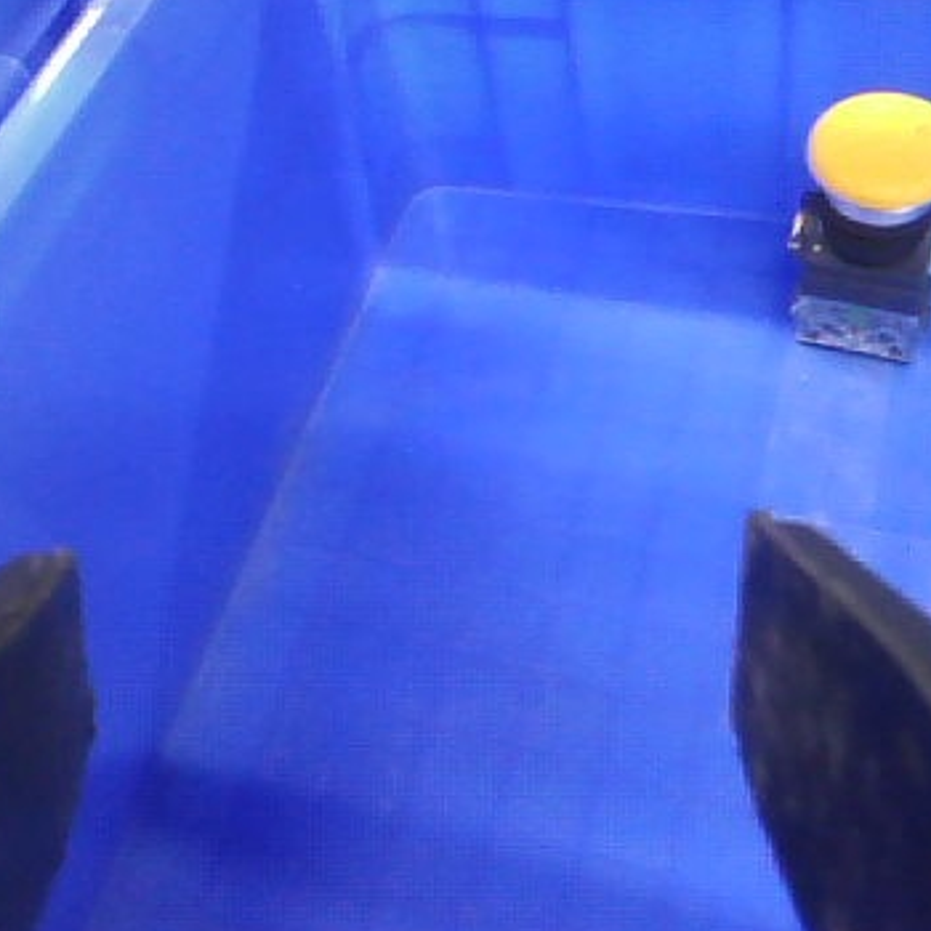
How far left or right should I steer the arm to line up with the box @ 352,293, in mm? 16 mm to the left, roughly.
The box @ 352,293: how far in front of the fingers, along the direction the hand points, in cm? 31.2 cm forward.
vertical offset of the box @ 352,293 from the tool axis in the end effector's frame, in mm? Go 89 mm down.
